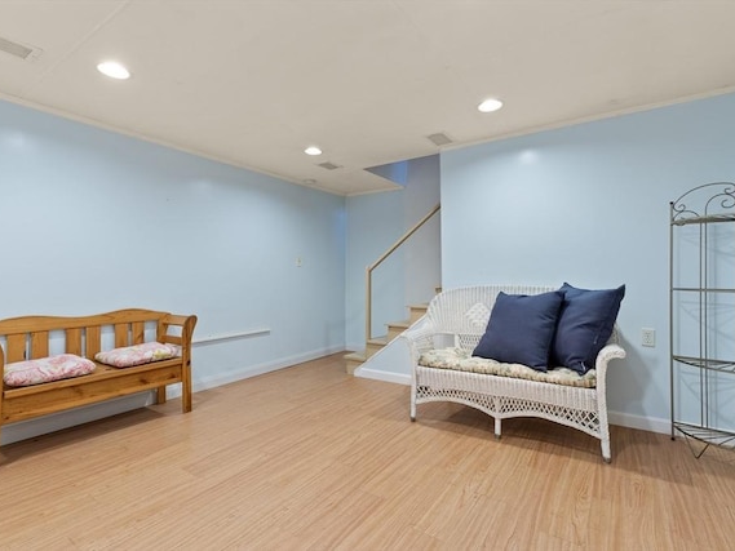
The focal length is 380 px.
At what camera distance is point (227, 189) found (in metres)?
3.84

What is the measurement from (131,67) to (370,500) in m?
2.62

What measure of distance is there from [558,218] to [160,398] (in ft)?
11.7

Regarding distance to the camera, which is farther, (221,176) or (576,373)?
(221,176)

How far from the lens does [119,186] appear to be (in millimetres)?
2993

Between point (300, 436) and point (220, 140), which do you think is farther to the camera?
point (220, 140)

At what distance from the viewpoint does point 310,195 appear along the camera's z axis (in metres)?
4.88

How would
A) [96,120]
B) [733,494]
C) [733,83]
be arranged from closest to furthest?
1. [733,494]
2. [733,83]
3. [96,120]

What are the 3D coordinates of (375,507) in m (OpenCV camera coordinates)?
(0.03, 1.06, 1.74)

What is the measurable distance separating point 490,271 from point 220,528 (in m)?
2.59

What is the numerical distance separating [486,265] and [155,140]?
3.01m

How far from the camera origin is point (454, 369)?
2.62 meters

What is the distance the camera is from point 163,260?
328 cm

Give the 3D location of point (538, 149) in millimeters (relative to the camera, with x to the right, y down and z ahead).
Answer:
(1359, -1010, 3048)

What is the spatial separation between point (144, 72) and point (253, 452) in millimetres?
2320

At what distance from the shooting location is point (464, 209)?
11.1ft

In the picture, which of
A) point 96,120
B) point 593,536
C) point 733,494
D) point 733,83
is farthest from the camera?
point 96,120

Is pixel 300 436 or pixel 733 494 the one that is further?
pixel 300 436

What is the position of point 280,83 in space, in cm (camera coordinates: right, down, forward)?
(-53, -118, 232)

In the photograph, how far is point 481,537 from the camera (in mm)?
1541

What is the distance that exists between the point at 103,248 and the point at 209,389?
1.57 meters

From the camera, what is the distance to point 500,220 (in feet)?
10.5

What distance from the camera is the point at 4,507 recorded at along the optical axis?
173 centimetres
